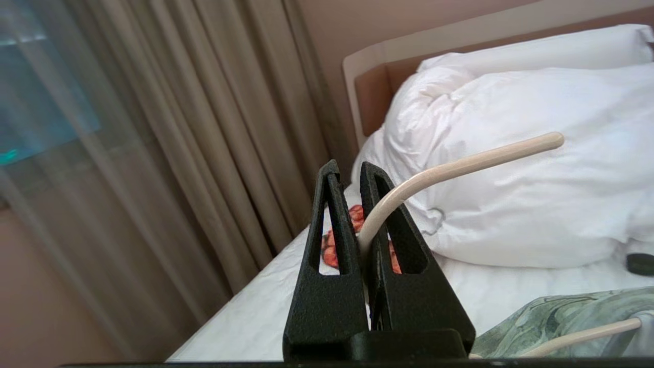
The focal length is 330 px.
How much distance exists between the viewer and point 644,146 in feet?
2.33

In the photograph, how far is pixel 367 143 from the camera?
1386 millimetres

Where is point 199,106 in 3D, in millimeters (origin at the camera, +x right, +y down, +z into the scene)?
(-578, -351, 1452)

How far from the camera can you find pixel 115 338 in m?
1.35

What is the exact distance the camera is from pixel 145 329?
4.766 ft

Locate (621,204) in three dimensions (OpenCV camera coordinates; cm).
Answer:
(65.2, 4.5, 71.4)

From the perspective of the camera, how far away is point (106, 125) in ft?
4.32

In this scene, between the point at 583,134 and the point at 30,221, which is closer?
the point at 583,134

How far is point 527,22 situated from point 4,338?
228.6 cm

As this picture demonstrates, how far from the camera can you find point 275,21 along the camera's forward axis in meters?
1.80

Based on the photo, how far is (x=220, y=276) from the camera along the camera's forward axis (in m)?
1.71

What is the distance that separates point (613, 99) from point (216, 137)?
144.3 cm

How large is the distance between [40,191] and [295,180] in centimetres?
114.4

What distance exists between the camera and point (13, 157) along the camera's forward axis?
1129 mm

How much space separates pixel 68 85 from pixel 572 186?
1665mm

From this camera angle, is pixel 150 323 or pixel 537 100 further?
pixel 150 323

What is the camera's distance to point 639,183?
703 millimetres

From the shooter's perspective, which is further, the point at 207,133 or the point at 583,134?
the point at 207,133

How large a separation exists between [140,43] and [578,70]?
149.6 cm

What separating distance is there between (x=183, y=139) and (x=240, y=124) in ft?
1.03

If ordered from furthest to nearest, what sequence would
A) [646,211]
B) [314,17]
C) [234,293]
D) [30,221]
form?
[314,17], [234,293], [30,221], [646,211]

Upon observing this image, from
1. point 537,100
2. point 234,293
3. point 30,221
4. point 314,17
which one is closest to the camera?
point 537,100

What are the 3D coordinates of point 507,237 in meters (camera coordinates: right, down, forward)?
(0.438, 0.131, 0.794)
